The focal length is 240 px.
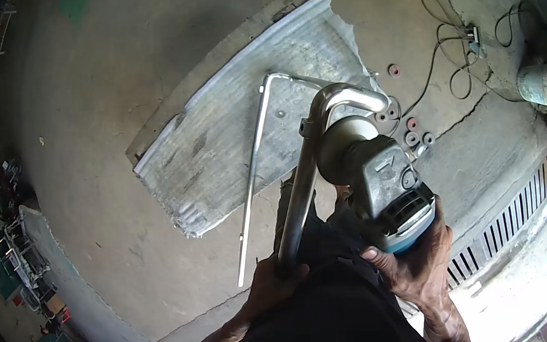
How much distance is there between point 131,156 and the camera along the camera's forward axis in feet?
2.65

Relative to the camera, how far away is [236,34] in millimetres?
613

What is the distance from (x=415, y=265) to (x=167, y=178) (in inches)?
32.69

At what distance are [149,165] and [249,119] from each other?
0.44m

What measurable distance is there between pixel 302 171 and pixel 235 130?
1.592 feet

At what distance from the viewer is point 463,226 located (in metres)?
1.18

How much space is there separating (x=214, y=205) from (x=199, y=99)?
1.196 feet

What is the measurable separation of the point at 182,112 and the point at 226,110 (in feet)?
0.53

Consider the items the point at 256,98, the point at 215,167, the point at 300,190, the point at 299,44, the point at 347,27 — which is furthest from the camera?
the point at 215,167

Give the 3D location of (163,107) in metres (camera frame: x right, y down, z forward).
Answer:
(-0.386, -0.218, 0.737)

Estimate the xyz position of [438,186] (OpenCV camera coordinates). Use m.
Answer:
(1.028, 0.099, 1.211)

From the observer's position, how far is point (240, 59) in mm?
639

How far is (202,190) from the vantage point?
2.620ft

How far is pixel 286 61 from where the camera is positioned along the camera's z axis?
617 millimetres

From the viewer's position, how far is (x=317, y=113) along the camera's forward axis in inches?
9.46

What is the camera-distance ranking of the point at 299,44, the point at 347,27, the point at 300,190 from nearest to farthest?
the point at 300,190 → the point at 347,27 → the point at 299,44

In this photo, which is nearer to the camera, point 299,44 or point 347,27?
point 347,27

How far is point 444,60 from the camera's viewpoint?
1010 millimetres

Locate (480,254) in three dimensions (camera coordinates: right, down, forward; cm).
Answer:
(174.5, 72.3, 133.2)

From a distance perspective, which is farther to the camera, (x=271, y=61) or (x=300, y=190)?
(x=271, y=61)

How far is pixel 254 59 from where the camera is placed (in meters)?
0.63

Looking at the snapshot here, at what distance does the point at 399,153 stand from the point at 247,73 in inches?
22.95

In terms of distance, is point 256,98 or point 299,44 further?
point 256,98
